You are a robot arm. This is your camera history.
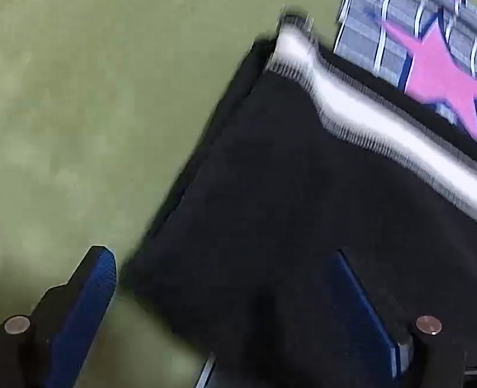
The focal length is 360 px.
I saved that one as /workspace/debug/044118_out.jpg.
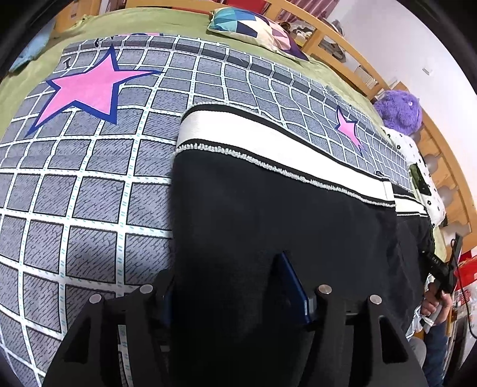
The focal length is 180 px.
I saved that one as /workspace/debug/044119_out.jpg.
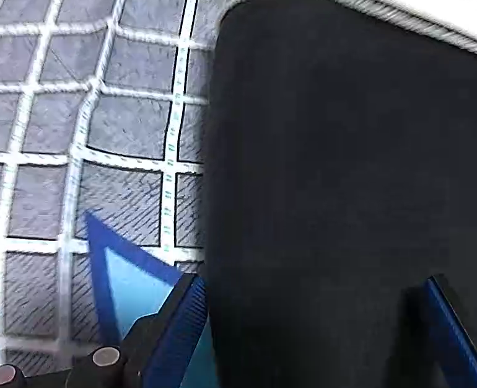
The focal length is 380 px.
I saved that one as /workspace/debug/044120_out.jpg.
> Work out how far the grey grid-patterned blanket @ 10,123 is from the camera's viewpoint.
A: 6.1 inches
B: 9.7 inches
A
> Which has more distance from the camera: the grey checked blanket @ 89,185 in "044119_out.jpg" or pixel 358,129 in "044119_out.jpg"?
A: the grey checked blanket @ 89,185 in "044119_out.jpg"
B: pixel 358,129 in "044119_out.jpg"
B
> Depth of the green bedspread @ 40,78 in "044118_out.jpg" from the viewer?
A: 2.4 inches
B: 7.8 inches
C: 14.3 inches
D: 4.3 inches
B
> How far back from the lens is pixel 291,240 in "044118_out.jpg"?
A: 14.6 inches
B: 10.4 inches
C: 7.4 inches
C
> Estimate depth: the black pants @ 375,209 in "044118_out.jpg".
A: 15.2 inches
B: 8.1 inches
B
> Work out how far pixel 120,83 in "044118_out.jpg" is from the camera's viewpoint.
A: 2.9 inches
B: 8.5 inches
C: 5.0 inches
B
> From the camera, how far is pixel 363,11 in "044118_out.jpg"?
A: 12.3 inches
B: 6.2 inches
A
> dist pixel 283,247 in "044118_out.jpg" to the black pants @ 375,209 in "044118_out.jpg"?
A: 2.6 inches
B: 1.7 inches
A
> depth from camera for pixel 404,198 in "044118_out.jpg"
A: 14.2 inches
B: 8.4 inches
B
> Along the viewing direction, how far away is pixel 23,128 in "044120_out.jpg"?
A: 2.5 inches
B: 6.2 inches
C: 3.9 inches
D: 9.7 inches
B
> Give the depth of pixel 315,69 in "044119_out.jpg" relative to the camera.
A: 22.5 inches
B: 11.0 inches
A
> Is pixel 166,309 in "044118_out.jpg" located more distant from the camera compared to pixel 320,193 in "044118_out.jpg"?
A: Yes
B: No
B
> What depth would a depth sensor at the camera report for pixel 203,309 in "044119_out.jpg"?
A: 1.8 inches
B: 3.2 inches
B
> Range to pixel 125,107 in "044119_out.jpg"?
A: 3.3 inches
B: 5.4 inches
B
